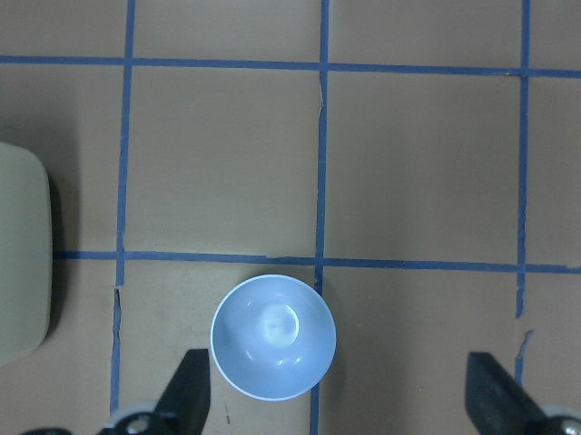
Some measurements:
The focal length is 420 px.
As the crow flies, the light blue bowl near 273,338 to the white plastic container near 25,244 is 30 centimetres.
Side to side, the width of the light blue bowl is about 14 centimetres.
